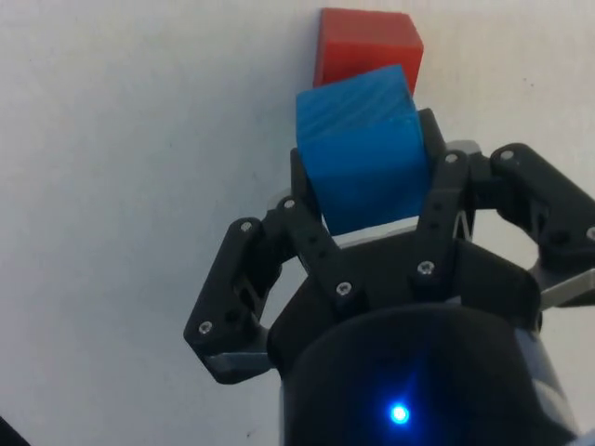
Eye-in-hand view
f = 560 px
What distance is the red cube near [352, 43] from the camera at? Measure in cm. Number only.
27.8
